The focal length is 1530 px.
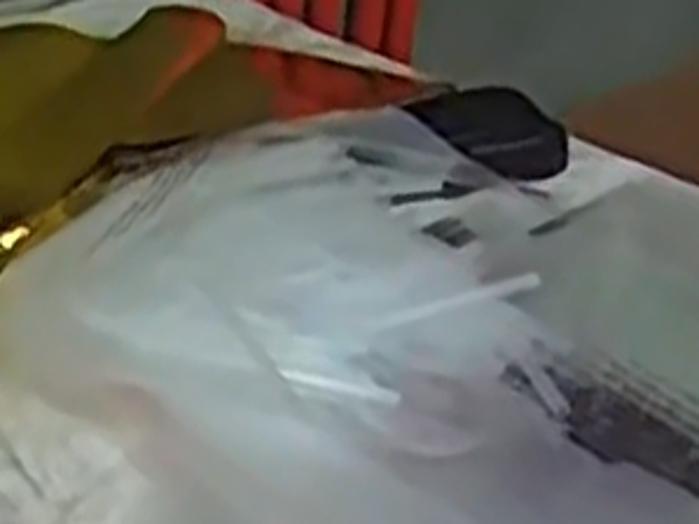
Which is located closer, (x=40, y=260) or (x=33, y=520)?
(x=33, y=520)

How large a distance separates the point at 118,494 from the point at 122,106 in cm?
26.8

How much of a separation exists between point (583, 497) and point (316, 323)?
0.10 metres

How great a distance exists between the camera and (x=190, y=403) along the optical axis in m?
0.49

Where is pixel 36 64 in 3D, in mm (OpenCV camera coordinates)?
(-151, -95, 726)

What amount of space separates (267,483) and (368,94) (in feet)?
1.00

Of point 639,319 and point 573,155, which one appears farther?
point 573,155

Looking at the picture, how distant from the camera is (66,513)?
0.48m

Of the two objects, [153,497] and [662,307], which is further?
[662,307]

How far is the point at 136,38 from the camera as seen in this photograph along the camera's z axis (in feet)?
2.45

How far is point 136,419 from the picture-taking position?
50.1 cm

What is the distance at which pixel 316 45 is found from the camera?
0.75 m

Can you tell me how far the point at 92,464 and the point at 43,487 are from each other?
0.02 meters

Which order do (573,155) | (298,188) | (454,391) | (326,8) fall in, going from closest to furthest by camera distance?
(454,391)
(298,188)
(573,155)
(326,8)

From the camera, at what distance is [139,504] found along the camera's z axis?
48.3cm

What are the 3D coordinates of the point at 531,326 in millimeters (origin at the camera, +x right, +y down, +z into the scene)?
(62, 22, 541)

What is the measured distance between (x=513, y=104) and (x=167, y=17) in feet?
0.63

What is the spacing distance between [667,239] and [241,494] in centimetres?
20.6

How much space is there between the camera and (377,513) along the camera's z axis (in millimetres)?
454

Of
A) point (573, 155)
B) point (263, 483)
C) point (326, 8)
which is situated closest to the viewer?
point (263, 483)

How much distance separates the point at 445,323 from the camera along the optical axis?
21.06 inches

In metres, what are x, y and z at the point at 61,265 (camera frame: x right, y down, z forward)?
(-0.098, 0.002, 0.519)

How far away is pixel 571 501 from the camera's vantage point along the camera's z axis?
0.47 meters
